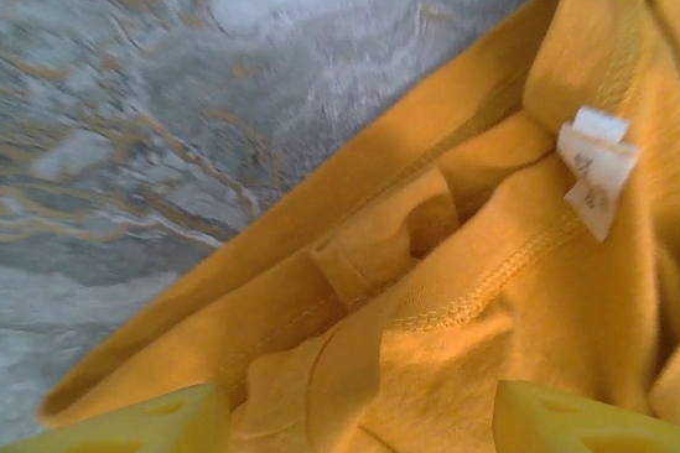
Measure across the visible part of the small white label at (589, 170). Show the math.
Actual span ≈ 1.5 cm
Edge pixels: (562, 159), (624, 184)
Apparent span = √((624 - 562)² + (184 - 159)²) = 67 px
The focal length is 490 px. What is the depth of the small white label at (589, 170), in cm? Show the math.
Depth = focal length · actual span / apparent span = 490 · 1.5 / 67 = 11.0 cm
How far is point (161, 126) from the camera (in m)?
0.11
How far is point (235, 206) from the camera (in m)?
0.12
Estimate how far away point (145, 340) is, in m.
0.12
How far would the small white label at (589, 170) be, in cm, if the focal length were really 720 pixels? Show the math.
Depth = focal length · actual span / apparent span = 720 · 1.5 / 67 = 16.1 cm
